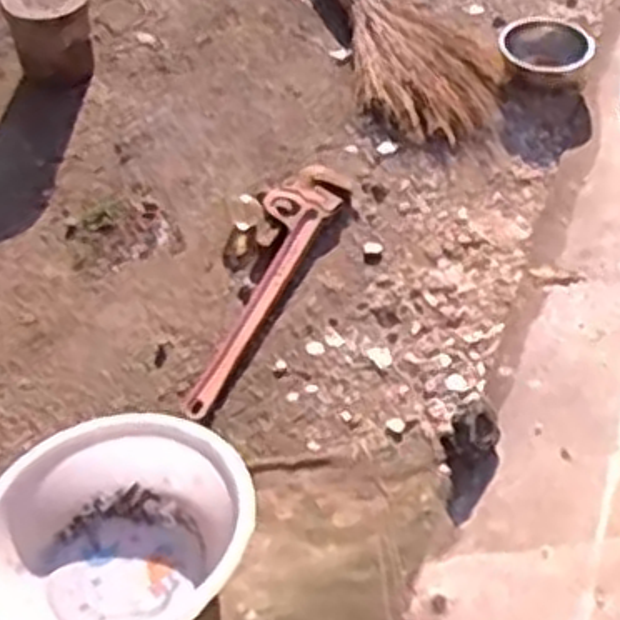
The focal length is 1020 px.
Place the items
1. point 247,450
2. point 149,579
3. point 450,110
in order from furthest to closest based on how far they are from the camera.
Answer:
point 450,110 → point 247,450 → point 149,579

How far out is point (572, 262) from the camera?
1.256m

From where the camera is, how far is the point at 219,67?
5.041 ft

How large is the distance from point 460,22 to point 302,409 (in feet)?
2.432

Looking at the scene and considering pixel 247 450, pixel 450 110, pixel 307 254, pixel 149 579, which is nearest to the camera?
pixel 149 579

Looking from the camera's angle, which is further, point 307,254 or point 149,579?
point 307,254

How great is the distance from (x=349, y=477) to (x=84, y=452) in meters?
0.274

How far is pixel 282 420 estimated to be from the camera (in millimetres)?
1145

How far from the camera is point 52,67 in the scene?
1.503m

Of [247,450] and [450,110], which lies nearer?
[247,450]

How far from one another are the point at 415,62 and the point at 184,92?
0.347 meters

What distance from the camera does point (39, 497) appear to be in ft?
3.443

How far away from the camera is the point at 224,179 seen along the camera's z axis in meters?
1.390

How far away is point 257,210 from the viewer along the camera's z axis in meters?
1.325

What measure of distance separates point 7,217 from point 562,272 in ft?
2.386

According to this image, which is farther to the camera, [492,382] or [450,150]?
[450,150]

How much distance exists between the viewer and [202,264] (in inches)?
51.19

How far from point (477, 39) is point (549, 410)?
63.9 centimetres

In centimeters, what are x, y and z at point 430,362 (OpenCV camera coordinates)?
(13.8, 5.8, 118.5)

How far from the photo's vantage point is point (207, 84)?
4.956 ft

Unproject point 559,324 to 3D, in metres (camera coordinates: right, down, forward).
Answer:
(0.287, 0.015, 1.192)

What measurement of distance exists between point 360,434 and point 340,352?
114 mm

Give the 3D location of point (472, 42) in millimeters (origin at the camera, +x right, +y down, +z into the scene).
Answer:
(243, -399, 1495)
